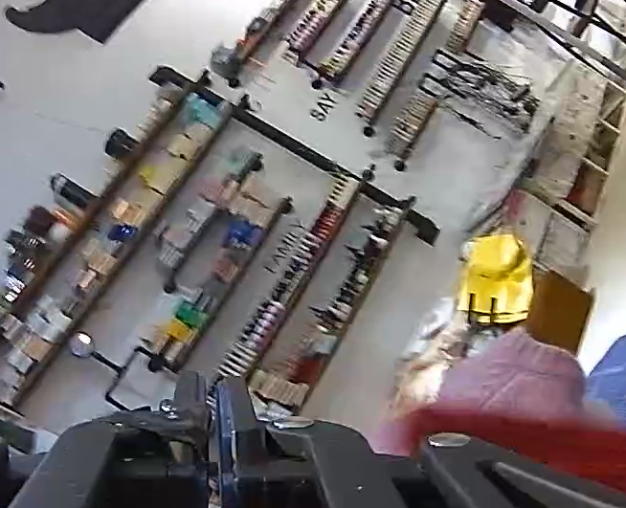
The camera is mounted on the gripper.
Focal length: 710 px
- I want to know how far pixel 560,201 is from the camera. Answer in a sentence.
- It's roughly 2.86m from the lens.
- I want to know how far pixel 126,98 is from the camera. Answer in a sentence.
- It's roughly 2.93m from the lens.
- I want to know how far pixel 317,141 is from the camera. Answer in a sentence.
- It's roughly 3.12m from the lens.
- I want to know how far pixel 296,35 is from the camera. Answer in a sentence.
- It's roughly 3.29m from the lens.
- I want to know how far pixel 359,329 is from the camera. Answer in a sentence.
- It's roughly 2.81m from the lens.
